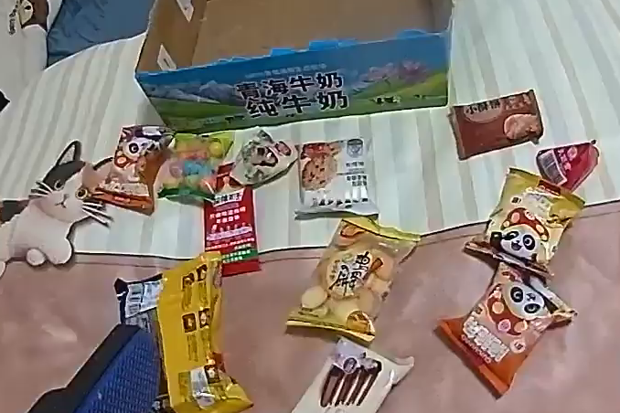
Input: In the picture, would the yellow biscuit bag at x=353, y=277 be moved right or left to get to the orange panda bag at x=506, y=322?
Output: Right.
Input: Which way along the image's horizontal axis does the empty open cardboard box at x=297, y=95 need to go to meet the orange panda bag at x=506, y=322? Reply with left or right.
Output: Right.
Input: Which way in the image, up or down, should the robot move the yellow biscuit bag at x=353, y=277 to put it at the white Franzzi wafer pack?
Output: Down.
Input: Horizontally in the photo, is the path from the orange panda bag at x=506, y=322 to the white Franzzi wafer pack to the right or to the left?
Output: Left.
